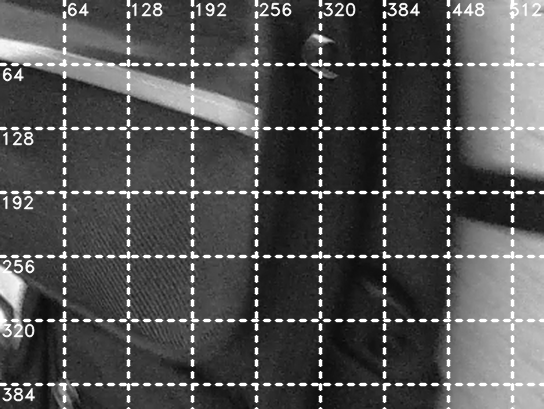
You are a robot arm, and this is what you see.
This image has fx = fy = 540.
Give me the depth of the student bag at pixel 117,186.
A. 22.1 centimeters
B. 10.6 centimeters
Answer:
A
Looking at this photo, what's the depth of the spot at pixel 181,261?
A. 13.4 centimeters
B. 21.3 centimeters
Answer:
B
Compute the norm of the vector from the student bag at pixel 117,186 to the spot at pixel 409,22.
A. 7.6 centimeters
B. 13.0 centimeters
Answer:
B
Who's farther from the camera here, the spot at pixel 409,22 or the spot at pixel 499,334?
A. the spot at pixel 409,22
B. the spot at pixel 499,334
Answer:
B
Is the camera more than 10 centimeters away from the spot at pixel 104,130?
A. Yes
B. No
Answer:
A
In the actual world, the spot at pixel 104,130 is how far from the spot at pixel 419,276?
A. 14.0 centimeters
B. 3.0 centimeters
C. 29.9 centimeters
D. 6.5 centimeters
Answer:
A
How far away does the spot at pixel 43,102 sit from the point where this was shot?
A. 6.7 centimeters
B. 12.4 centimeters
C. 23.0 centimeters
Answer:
C
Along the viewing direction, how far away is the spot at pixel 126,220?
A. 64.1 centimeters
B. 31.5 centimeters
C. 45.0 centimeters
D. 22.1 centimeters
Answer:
D
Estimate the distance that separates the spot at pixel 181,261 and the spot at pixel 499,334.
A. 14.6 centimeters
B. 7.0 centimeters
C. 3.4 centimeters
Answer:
A
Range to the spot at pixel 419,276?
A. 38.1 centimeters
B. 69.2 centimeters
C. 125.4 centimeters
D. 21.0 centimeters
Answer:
D
